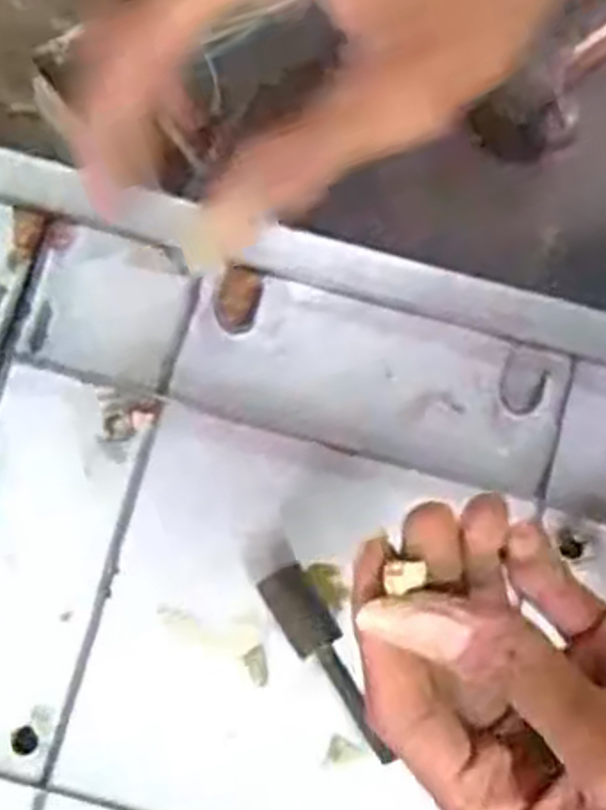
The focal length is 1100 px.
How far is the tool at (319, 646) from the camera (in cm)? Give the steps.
Edges: (271, 564), (389, 762)
Actual size across the view ~ 8.9 cm
Size in the image = sqrt((389 - 271)**2 + (762 - 564)**2) = 230 px
Depth = focal length * actual size / size in the image = 1100 * 8.9 / 230 = 42.6 cm
